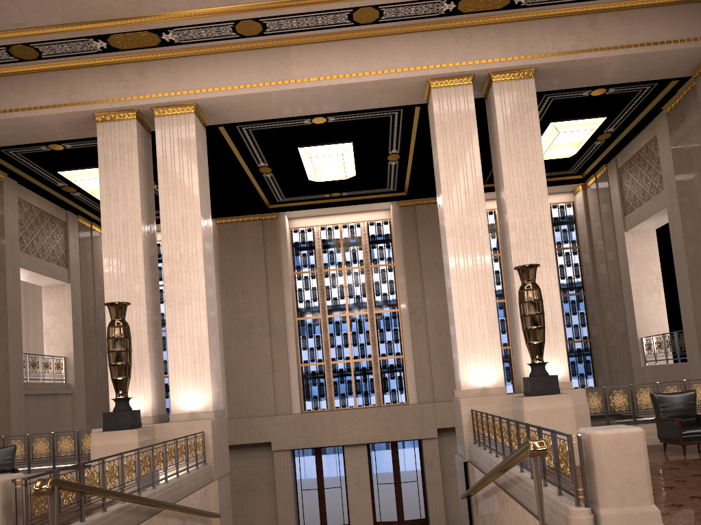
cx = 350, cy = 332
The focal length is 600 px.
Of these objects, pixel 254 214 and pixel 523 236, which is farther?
pixel 254 214

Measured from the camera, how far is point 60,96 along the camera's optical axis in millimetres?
10313

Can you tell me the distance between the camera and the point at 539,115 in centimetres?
1236

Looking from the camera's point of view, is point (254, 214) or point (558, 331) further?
point (254, 214)

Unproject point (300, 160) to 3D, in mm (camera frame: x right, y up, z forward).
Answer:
(-1148, 3900, 13764)

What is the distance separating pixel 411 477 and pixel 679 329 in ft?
28.2

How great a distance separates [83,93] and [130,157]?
1.33 m

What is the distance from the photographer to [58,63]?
10.3 metres

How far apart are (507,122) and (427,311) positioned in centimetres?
715

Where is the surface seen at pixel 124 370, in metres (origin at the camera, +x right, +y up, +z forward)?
(-3.24, -0.56, 8.63)

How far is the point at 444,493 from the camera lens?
1643 centimetres

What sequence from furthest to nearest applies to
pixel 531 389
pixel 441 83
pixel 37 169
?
pixel 37 169
pixel 441 83
pixel 531 389

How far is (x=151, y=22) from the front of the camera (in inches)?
373

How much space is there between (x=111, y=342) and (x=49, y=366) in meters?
6.78

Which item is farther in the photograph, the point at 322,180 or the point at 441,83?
the point at 322,180

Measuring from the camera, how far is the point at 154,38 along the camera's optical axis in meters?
9.88

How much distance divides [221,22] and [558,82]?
5875 millimetres

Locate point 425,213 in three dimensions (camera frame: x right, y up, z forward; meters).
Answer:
(2.09, 3.30, 16.82)

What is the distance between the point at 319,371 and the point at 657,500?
12224mm

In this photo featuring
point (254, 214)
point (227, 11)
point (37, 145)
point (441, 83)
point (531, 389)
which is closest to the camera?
point (531, 389)

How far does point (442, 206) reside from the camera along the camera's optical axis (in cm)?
1006

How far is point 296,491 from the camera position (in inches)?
652

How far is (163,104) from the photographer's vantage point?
10285 mm
